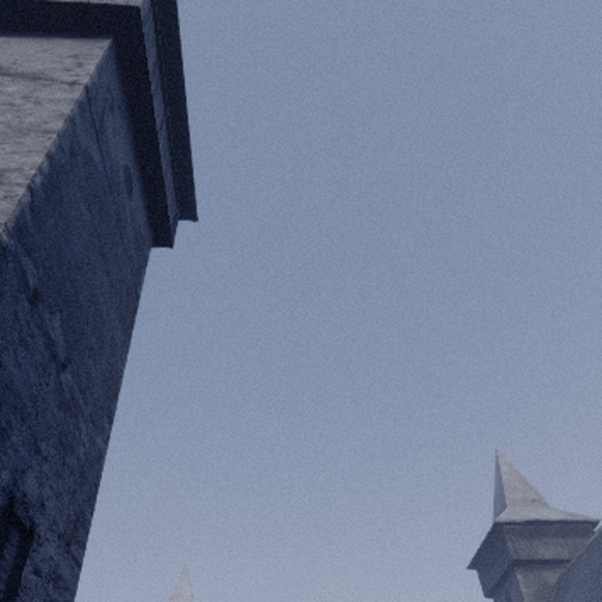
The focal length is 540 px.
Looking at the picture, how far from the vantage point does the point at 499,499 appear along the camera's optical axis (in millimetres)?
24326

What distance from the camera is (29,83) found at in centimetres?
659

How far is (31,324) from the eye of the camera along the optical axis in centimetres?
470

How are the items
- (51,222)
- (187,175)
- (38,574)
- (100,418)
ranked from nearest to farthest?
(38,574), (51,222), (100,418), (187,175)

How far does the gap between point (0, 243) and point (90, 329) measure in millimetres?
2146

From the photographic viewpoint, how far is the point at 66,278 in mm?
5624

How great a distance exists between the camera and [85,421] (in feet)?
19.3

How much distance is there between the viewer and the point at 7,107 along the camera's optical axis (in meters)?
6.06

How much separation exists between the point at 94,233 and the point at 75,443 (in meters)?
2.51

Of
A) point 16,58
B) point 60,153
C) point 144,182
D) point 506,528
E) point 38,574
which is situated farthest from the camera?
point 506,528

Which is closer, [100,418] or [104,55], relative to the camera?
[100,418]

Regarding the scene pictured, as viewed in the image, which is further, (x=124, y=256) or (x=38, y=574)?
(x=124, y=256)

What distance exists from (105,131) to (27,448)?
4.48 metres

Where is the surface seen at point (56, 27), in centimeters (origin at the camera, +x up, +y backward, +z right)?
(366, -801, -334)

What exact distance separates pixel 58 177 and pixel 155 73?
4.04 metres

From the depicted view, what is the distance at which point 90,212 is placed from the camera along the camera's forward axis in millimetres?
6535

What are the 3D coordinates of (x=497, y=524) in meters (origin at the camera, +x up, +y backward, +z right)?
(-9.34, -21.33, 8.14)

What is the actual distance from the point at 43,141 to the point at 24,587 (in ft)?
13.3

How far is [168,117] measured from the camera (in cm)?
1021

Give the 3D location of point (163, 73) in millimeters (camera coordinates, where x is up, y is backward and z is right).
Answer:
(3741, -9744, -2311)

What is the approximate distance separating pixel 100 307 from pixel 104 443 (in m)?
1.66

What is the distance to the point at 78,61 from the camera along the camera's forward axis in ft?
23.6

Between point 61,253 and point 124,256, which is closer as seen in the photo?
point 61,253
